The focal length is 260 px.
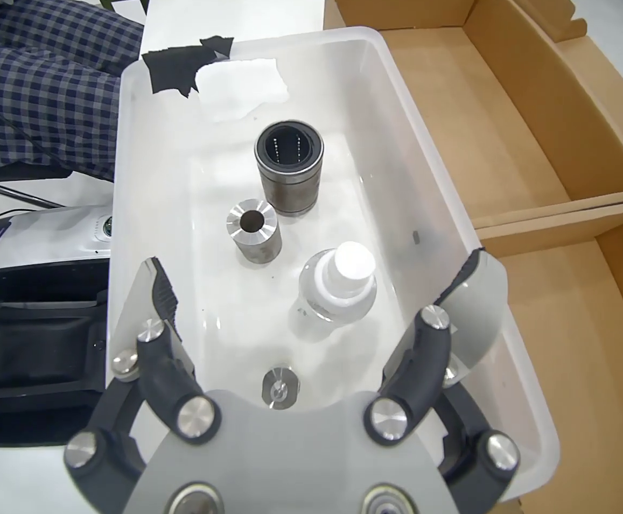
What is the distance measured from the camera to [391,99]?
17.1 cm

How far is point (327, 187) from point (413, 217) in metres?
0.10

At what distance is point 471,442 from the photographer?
0.07 meters

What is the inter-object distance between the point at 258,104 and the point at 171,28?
0.26 meters

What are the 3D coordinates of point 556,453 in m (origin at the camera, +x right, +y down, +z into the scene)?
(0.109, 0.088, 0.108)

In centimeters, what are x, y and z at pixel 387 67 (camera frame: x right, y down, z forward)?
(5.4, -13.5, 17.1)

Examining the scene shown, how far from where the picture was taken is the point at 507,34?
268mm

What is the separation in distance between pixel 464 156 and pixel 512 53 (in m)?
0.15

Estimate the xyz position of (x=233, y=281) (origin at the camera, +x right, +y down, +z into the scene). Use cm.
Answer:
(-6.8, 2.1, 22.0)

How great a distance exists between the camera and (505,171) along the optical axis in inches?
10.10

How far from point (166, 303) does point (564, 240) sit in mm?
310

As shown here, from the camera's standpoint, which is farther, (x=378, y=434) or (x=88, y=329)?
(x=88, y=329)

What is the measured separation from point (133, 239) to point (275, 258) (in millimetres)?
108

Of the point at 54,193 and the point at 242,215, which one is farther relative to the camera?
the point at 54,193

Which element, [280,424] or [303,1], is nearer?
[280,424]

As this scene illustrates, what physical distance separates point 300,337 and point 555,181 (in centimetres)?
30.7

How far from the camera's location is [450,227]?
0.466 ft

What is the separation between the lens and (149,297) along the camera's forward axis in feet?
0.30

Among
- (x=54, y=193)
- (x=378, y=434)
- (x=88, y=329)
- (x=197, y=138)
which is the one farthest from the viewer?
(x=54, y=193)

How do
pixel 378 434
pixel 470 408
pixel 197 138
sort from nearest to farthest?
1. pixel 378 434
2. pixel 470 408
3. pixel 197 138

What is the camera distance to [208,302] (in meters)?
0.21

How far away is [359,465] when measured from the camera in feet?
0.17

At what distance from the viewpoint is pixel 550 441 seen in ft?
0.36
